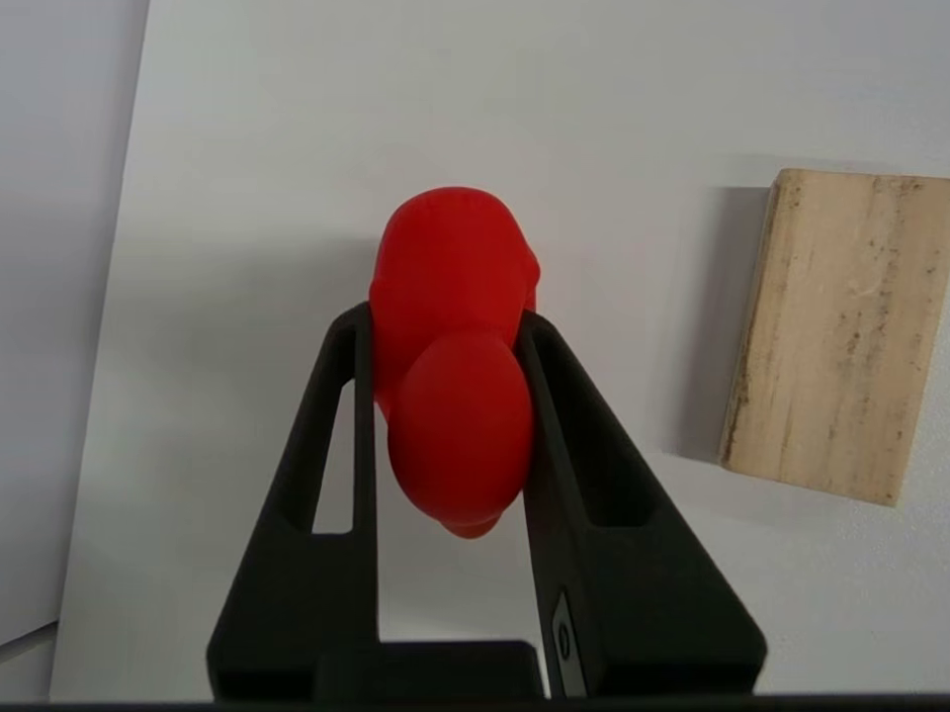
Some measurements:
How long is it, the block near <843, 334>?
6.1 centimeters.
